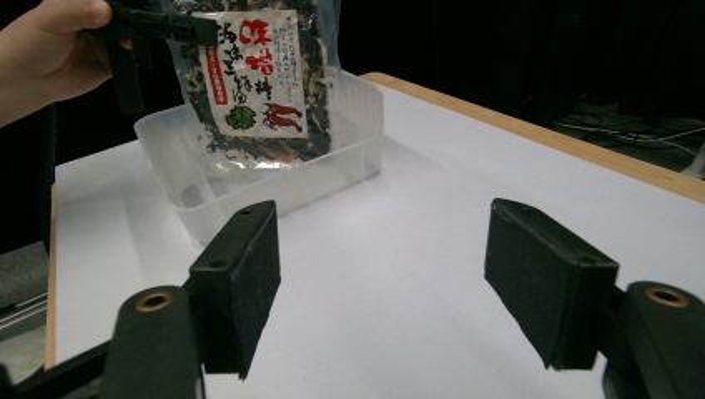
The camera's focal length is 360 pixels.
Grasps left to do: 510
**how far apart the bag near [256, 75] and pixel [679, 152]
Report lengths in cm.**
Around 186.9 cm.

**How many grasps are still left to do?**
There are 510 grasps left to do.

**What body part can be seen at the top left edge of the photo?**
It is a person's hand.

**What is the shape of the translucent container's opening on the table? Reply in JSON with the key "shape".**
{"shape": "rectangular"}

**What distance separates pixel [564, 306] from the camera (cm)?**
Estimated at 6.9 cm.

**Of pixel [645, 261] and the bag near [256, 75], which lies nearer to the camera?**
The closer one is pixel [645, 261].

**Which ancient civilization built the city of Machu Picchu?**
The Inca

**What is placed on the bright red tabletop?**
The tabletop is white rather than red, and a translucent plastic container is on it.

